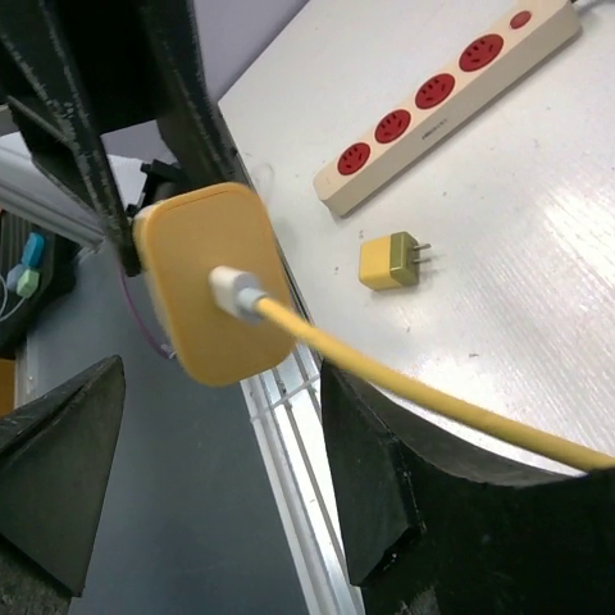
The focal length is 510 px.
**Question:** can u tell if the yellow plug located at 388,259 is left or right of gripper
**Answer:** right

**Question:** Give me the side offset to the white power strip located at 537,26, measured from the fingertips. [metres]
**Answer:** right: 0.240 m

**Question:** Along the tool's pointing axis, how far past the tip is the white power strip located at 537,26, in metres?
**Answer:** about 0.344 m

